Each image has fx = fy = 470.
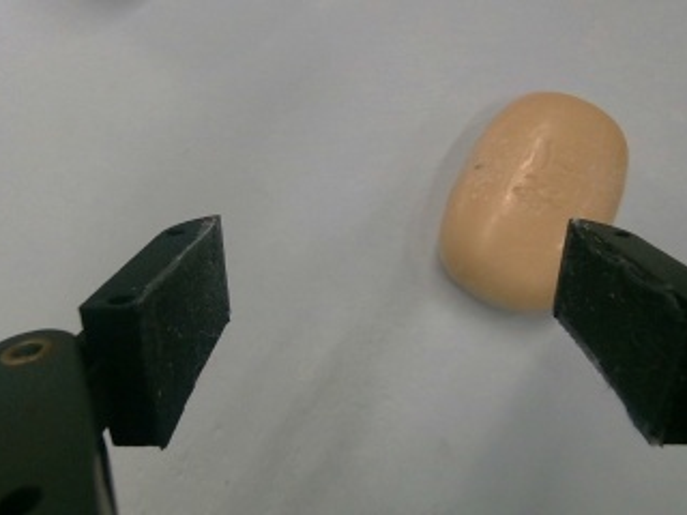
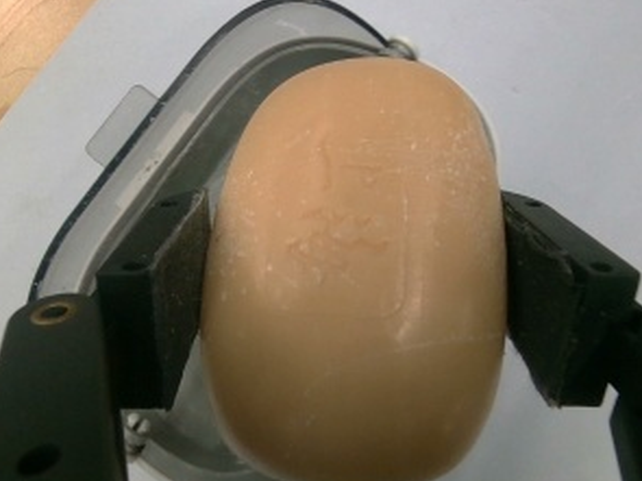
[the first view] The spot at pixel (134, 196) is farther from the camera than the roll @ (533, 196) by four centimetres.
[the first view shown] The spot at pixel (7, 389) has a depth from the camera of six centimetres.
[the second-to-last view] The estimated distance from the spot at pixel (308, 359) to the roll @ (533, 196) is ten centimetres.
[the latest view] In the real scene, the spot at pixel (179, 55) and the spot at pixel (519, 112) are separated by thirteen centimetres, point to point.
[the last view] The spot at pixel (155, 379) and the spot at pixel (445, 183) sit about six centimetres from each other.
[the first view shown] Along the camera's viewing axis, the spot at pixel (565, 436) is sixteen centimetres out.
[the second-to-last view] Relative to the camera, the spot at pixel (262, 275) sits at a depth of nineteen centimetres.
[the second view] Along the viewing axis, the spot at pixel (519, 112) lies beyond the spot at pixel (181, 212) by nine centimetres.
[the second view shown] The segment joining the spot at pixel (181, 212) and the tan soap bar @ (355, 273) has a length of four centimetres.
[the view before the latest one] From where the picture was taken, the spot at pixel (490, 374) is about seventeen centimetres away.
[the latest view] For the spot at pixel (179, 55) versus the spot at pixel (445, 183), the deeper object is the spot at pixel (179, 55).
